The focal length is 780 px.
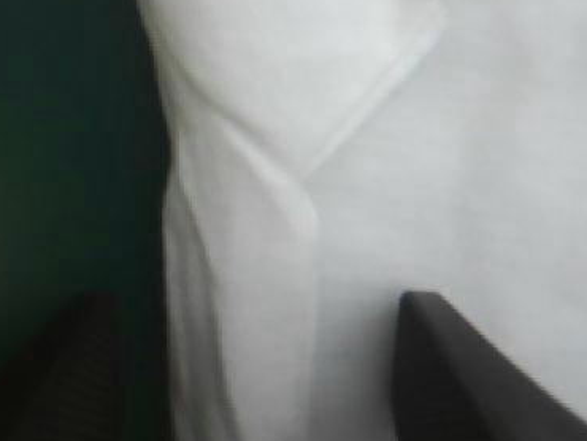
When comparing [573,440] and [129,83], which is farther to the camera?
[129,83]

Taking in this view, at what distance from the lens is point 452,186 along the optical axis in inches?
4.93

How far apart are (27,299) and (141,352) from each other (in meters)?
0.020

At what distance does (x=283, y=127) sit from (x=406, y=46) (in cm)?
2.4

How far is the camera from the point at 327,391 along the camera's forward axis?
0.128 m

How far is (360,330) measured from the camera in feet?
0.417

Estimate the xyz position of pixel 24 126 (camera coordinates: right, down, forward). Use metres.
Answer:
(-0.041, -0.014, 0.118)

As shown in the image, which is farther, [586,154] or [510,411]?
[586,154]

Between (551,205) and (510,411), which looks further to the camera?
(551,205)

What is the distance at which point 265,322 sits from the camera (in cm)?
11.4

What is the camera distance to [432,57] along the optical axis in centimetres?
12.2

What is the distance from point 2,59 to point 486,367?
0.265 ft

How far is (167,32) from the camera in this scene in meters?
0.106

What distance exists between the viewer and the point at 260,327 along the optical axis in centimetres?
11.4

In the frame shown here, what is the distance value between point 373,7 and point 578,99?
36 millimetres

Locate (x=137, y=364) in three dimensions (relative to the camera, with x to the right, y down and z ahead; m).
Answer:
(-0.025, 0.022, 0.125)

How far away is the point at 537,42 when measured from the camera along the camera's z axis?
123mm

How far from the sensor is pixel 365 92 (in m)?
0.116

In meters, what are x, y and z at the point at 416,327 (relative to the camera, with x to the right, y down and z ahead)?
(0.016, 0.014, 0.109)

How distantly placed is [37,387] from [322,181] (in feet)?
0.176

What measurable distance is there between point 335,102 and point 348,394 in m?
0.047
